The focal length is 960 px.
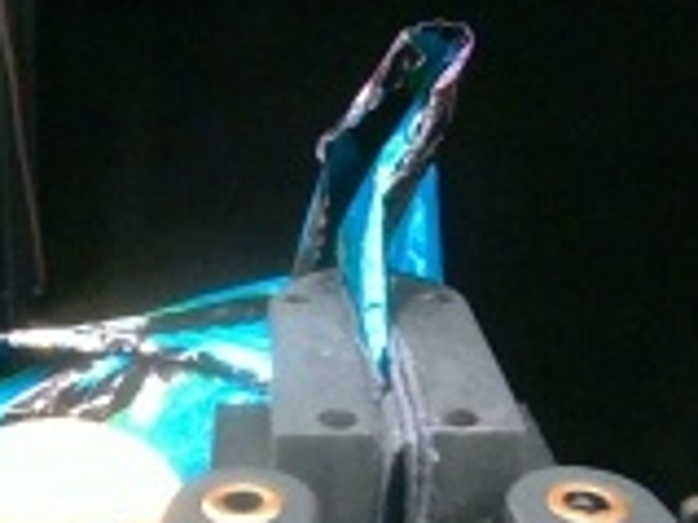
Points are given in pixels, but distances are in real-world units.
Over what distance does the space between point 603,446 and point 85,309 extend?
0.913 meters

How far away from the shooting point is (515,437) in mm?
81

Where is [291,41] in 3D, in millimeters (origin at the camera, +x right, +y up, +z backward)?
(-88, 325, -1424)

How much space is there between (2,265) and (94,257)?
18.9 centimetres

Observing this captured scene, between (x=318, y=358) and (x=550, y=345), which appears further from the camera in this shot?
(x=550, y=345)

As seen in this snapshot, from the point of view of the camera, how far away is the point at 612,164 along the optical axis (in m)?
1.293

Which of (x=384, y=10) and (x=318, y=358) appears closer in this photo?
(x=318, y=358)

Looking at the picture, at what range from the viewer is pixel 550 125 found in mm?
1309

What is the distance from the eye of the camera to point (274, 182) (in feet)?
4.916

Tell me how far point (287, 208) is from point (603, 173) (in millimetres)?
479

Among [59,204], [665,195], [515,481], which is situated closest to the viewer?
[515,481]

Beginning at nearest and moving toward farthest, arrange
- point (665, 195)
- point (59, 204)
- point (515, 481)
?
point (515, 481)
point (665, 195)
point (59, 204)

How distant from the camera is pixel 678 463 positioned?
1.384 metres

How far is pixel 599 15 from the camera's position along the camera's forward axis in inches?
49.01

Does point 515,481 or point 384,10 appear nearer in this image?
point 515,481

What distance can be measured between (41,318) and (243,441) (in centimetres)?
163.8

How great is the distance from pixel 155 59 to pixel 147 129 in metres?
0.118

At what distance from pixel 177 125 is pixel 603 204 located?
67.6cm

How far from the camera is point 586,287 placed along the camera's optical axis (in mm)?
1355

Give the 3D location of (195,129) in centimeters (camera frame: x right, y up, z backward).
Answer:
(-25.0, 21.2, -152.9)

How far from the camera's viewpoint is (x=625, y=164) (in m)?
1.289

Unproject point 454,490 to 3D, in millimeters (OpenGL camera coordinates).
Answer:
(9, -19, -80)

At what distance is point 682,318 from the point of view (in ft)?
4.330
